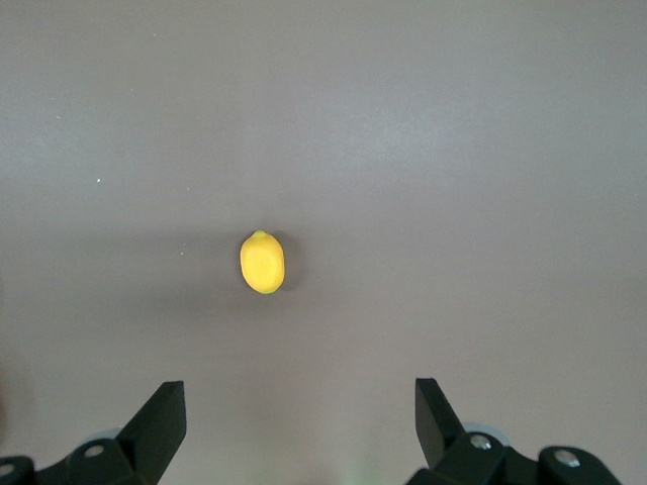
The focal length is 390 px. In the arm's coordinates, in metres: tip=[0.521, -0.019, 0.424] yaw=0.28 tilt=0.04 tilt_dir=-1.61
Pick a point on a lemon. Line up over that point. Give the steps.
Lemon: at (261, 252)
Going straight down, the gripper lands at: (319, 239)
Offset right in the image ≈ -0.079 m
Offset up in the image ≈ -0.008 m
Image right, in the arm's axes = (cos(yaw), sin(yaw)) = (cos(0.28), sin(0.28)) = (0.961, 0.276)
Image up, in the arm's axes = (-sin(yaw), cos(yaw)) = (-0.276, 0.961)
Move = offset right * image right + offset up * image up = -0.079 * (0.961, 0.276) + (-0.008) * (-0.276, 0.961) = (-0.074, -0.029) m
New position = tip + move = (0.521, -0.019) + (-0.074, -0.029) = (0.447, -0.048) m
Distance to move = sqrt((-0.074)^2 + (-0.029)^2) = 0.079 m
Lined up already (within 0.02 m)? 0.079 >= 0.02, so no
